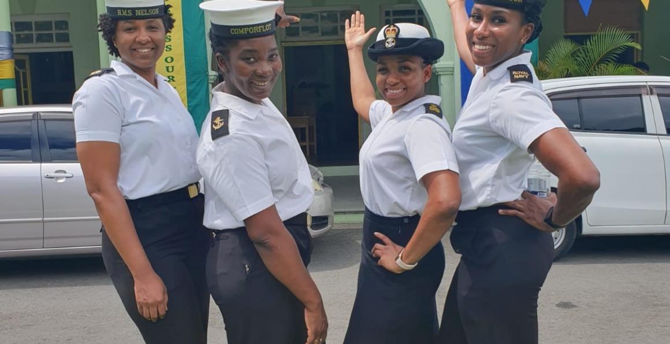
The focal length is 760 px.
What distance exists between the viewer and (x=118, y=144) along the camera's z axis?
8.19 feet

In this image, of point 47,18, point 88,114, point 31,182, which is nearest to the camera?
point 88,114

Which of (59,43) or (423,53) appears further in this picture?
(59,43)

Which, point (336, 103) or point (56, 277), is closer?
point (56, 277)

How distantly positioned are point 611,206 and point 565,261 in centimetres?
65

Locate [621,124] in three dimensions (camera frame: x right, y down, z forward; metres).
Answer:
(2.51, -0.42, 6.69)

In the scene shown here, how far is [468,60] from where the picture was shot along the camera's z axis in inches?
127

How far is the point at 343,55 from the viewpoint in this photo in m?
14.3

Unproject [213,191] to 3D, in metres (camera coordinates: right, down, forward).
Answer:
(-0.40, 0.07, 2.53)

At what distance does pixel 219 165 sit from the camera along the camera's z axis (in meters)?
2.38

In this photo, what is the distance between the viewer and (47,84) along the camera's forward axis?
13.3 metres

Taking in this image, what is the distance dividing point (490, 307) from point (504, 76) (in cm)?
77

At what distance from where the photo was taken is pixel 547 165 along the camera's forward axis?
7.66 feet

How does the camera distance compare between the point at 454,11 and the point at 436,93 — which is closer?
the point at 454,11

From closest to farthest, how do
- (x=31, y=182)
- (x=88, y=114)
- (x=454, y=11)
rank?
(x=88, y=114) < (x=454, y=11) < (x=31, y=182)

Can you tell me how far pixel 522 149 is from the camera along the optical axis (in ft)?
8.22

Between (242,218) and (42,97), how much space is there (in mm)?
12112

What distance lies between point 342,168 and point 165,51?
5205mm

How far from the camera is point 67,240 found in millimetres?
6453

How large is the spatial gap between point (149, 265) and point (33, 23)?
11.4m

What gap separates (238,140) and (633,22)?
12068 millimetres

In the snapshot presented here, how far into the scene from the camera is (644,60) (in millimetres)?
12984

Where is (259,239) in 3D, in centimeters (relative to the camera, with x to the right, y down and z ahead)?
(-24, 21, 241)
